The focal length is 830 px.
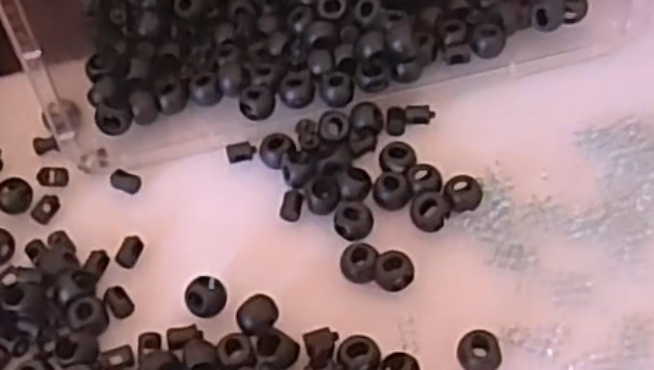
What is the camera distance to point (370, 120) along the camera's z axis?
0.405 m

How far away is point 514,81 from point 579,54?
3.6cm

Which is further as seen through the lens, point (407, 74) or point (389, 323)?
point (407, 74)

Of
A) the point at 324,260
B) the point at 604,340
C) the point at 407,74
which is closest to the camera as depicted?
the point at 604,340

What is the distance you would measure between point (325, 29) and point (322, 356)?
174 mm

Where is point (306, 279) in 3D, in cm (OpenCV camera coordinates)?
(-0.9, 4.1, 36.5)

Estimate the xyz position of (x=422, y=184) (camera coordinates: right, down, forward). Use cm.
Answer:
(4.4, 0.0, 38.2)

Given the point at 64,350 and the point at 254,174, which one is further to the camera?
the point at 254,174

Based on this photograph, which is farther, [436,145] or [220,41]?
[220,41]

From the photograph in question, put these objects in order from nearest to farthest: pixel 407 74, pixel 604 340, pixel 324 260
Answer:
pixel 604 340 < pixel 324 260 < pixel 407 74

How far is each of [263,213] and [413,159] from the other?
0.075m

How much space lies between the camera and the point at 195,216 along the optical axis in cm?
39.5

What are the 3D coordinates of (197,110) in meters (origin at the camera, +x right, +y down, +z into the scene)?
(-0.066, -0.038, 0.428)

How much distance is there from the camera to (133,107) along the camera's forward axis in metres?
0.416

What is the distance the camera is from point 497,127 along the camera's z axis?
0.400 m

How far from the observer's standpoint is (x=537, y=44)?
0.424 m

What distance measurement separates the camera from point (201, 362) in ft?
1.100

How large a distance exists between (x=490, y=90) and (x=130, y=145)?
0.596ft

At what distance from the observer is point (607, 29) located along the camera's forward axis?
1.380ft

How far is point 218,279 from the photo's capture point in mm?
365

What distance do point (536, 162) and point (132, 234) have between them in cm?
19.0

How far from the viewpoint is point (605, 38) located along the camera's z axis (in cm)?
41.9

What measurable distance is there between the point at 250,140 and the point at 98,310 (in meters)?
0.111
